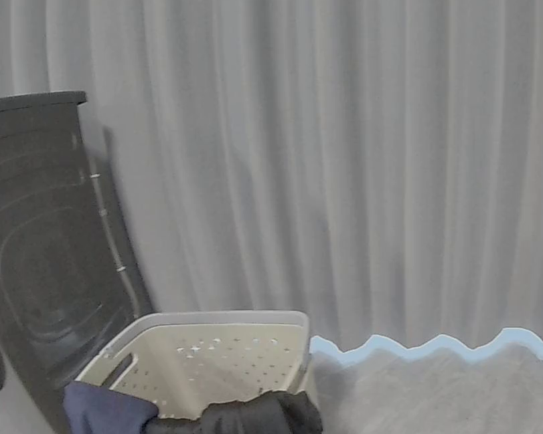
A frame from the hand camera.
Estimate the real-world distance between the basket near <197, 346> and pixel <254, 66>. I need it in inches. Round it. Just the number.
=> 25
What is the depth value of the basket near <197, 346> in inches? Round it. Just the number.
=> 28
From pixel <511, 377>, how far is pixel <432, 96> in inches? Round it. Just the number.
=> 30
